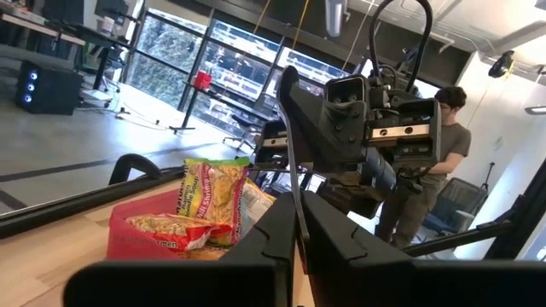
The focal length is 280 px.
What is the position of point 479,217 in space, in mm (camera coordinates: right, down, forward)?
(2664, 791, 3552)

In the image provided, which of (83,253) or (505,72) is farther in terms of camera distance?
(505,72)

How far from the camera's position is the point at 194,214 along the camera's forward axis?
1.376 ft

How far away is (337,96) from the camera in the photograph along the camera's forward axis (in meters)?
0.299

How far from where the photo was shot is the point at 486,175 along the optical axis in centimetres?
369.4

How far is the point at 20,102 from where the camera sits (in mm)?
2808

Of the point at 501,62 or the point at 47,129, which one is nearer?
the point at 47,129

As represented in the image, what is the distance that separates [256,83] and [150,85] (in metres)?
1.909

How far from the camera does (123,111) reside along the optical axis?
13.242 ft

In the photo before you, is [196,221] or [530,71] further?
[530,71]

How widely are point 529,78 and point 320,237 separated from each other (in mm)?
4928

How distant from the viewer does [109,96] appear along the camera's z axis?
13.590 feet

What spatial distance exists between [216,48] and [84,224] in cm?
460.2

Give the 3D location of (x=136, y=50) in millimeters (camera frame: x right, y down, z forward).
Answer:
(-2408, -1843, 4791)

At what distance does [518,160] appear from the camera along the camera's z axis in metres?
3.502

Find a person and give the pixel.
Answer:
(455, 143)

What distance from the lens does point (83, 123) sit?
122.40 inches

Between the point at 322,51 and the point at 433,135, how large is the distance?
4289 millimetres
